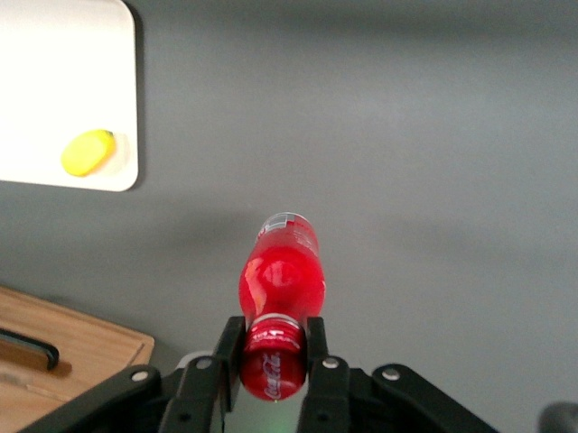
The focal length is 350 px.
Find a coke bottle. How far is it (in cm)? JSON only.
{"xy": [282, 281], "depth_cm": 16.9}
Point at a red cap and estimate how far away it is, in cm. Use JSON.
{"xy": [274, 364], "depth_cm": 12.2}
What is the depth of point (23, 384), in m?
0.464
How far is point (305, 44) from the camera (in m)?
0.477
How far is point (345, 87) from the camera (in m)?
0.493
